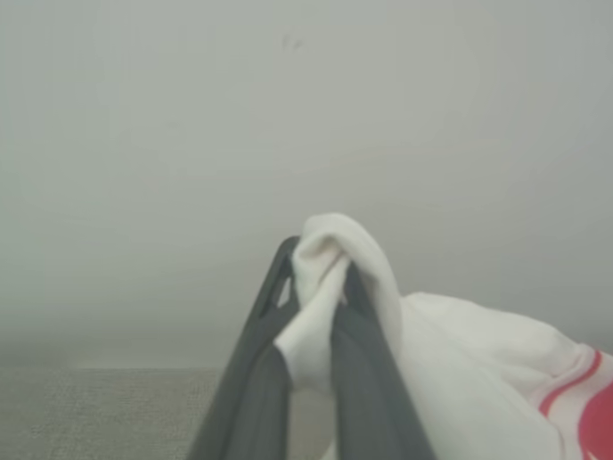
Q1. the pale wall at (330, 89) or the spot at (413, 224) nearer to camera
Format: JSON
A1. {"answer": "pale wall at (330, 89)"}

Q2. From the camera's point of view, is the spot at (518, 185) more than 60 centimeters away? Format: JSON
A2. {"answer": false}

